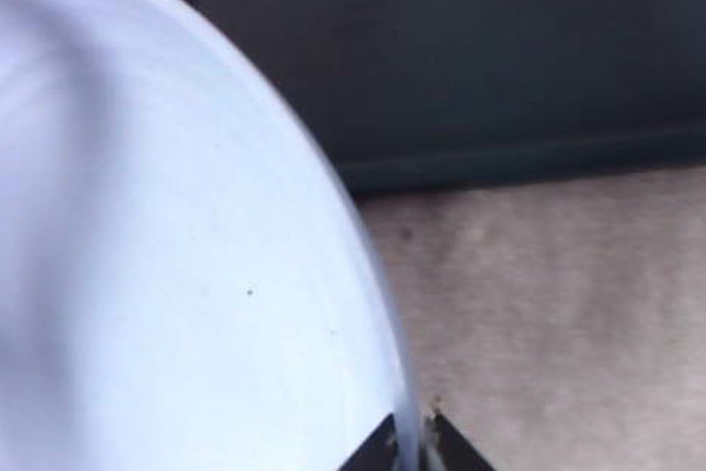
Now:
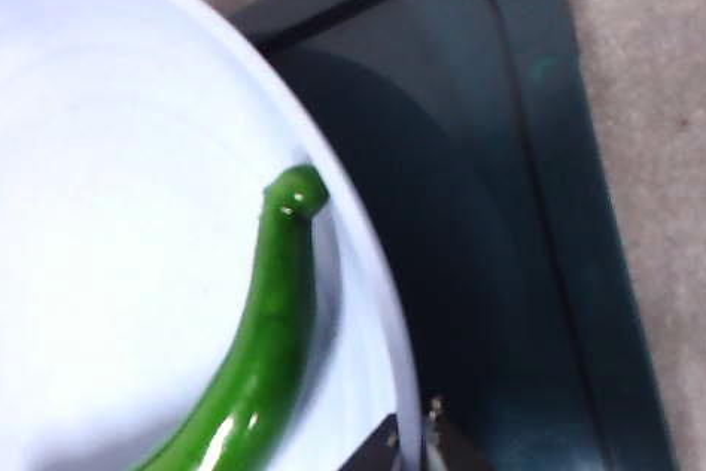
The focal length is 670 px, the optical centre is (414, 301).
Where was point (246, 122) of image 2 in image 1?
out of view
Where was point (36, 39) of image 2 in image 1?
out of view
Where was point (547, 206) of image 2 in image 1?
out of view
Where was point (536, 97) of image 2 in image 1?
out of view
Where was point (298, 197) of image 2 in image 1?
out of view
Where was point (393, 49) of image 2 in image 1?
out of view
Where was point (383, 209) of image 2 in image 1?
out of view
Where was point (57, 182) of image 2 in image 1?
out of view
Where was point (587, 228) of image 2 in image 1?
out of view
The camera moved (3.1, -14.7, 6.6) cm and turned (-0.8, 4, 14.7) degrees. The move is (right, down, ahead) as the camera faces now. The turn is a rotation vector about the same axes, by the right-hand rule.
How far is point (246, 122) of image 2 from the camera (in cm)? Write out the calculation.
Match in image 1: out of view, so can't triangulate
Depth ~ 14.0 cm
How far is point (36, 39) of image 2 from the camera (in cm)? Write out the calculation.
Match in image 1: out of view, so can't triangulate
Depth ~ 15.5 cm
